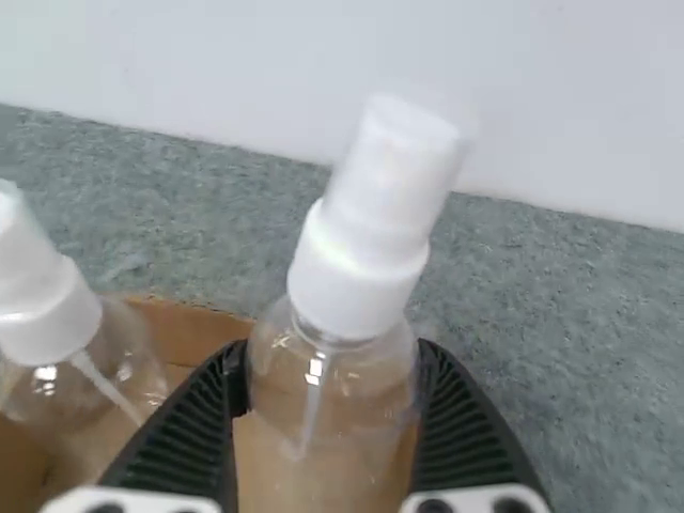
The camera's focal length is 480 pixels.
- depth of the spot at (510,146) relative to the spot at (479,345), how much more
Report lengths in cm. Reply in plain English.
- By about 7 cm.
- Is the spot at (195,328) set back farther from the camera than the spot at (226,235)? Reply YES or NO.
- NO
- How far is it from the spot at (479,345) over to the spot at (188,189)? Report lengths in cm. Reply in plain English.
- Just about 24 cm.
- camera to the spot at (188,189) distance pls
Report lengths in cm. Reply in plain English.
- About 37 cm.
- Please give distance of the spot at (89,252) from the spot at (513,477). Report lengths in cm. Reply in plain English.
- Roughly 33 cm.
